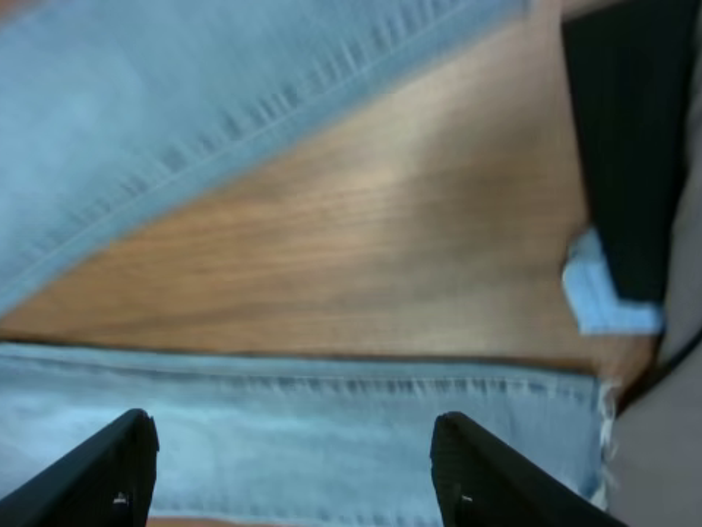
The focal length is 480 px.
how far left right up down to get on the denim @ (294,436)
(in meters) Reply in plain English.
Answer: The horizontal and vertical correction to target the denim @ (294,436) is 0.000 m to the right and 0.213 m down.
